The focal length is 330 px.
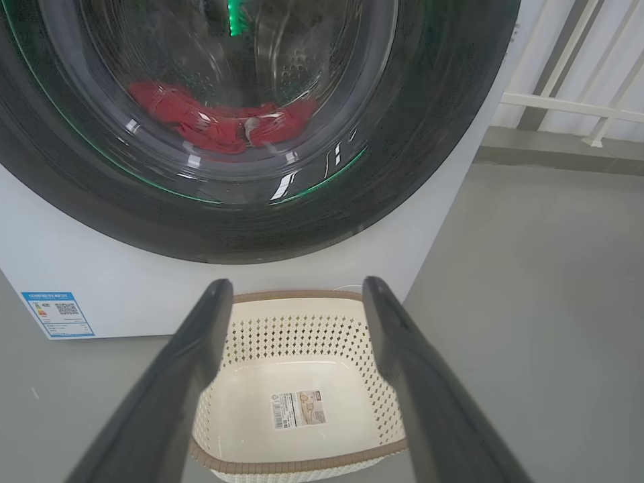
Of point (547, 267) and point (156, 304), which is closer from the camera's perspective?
point (156, 304)

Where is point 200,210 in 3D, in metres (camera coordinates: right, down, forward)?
(-0.136, -0.034, 0.358)

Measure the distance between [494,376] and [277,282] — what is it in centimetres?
42.0

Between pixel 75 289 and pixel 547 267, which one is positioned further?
pixel 547 267

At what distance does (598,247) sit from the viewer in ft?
3.120

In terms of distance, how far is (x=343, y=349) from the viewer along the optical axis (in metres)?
0.557

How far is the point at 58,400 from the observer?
0.452m

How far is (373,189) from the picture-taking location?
37.0cm

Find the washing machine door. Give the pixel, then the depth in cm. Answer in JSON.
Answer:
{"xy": [404, 155], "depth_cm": 34.9}

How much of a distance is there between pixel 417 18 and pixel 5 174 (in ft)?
1.438

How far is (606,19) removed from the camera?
45.03 inches

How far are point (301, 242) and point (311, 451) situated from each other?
0.962 feet

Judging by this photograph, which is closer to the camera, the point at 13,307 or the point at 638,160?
the point at 13,307

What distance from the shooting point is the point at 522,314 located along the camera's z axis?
727 millimetres

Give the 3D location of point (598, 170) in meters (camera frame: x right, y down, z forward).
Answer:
(1.075, -0.279, 1.320)

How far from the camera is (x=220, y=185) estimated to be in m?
0.365

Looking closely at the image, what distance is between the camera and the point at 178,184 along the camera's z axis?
0.349 m

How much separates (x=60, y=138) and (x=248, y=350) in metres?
0.392
